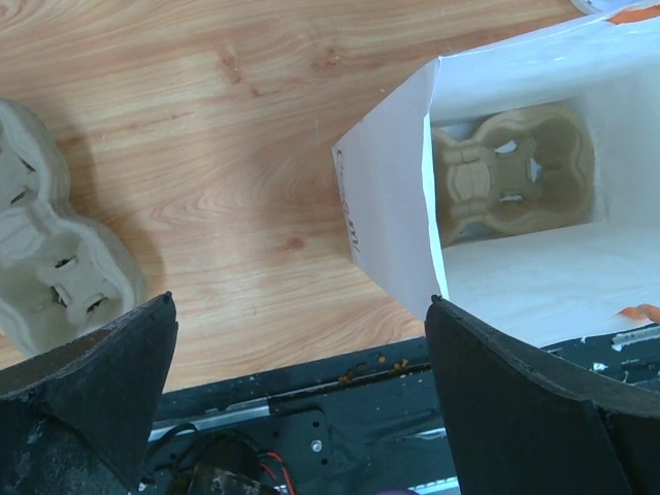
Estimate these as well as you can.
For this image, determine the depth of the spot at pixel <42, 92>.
0.38 m
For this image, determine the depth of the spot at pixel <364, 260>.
0.35 m
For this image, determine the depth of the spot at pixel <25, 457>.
0.06 m
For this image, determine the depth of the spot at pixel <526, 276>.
0.27 m
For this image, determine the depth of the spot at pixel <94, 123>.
0.39 m
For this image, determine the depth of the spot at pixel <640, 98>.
0.33 m
